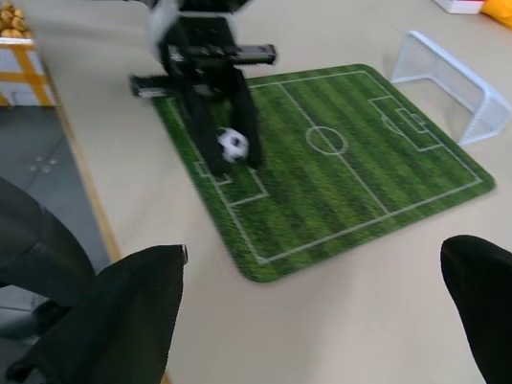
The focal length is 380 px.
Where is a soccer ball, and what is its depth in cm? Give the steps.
Pixel: (234, 144)
Edges: (229, 128), (239, 158)
Size in pixels = sqrt((239 - 229)^2 + (158 - 128)^2) = 32 px
Actual size ≈ 2.2 cm
Depth = focal length * actual size / size in pixels = 380 * 2.2 / 32 = 26.1 cm
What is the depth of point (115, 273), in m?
0.072
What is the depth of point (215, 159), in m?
0.263
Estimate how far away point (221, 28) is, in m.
0.277
